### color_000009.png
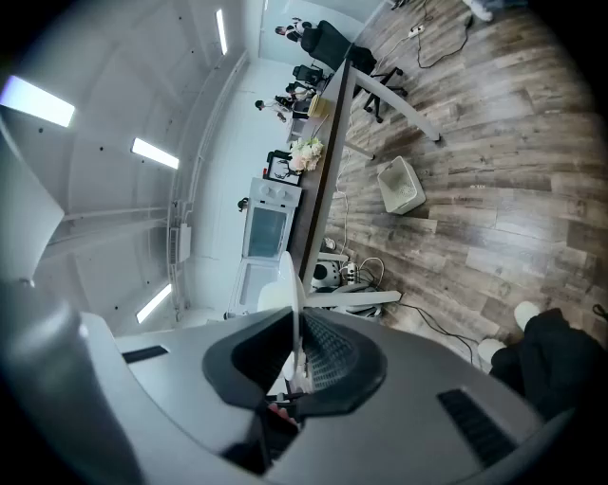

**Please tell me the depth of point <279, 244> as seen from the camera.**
2.7 ft

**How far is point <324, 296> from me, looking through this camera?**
2.3 ft

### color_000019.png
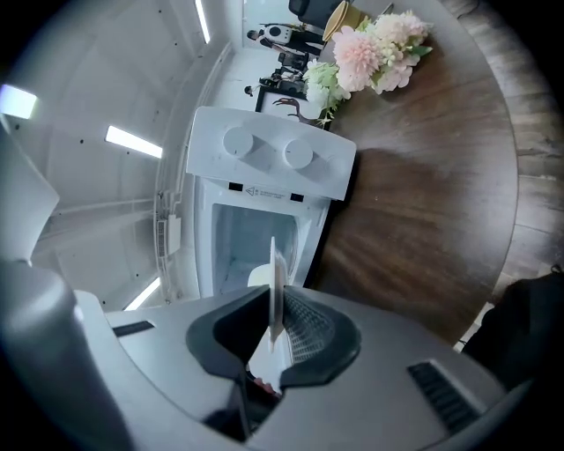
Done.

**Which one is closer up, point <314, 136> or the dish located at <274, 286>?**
the dish located at <274, 286>

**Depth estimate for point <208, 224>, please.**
0.7 ft

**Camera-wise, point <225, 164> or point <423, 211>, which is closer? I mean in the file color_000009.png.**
point <423, 211>

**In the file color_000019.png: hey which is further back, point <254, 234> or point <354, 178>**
point <254, 234>

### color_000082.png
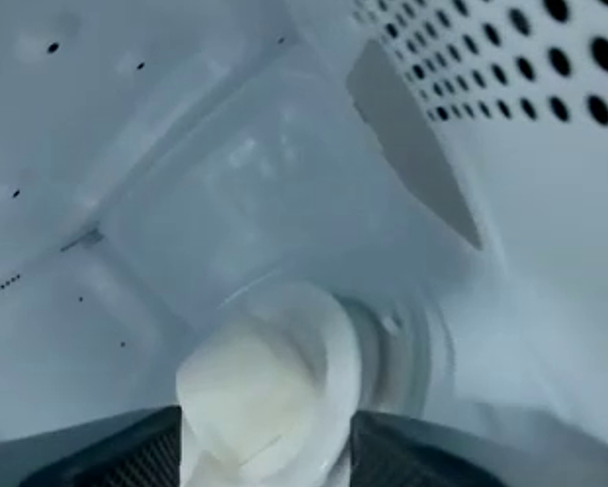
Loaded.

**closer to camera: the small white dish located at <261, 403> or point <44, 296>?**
the small white dish located at <261, 403>

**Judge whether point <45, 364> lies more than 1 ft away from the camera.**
nope

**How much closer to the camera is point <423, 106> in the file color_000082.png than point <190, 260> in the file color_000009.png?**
11.3 ft

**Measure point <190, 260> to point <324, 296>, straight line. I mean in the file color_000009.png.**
14.5 ft

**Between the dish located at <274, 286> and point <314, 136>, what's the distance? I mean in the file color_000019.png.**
0.6 ft

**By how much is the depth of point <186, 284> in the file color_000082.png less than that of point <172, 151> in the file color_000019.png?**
6.8 ft

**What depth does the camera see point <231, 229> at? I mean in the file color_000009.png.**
12.1 ft

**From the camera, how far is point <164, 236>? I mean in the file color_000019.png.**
8.4 ft

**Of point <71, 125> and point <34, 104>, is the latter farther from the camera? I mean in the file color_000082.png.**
nope

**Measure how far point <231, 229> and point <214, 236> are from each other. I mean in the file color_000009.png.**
1.8 ft

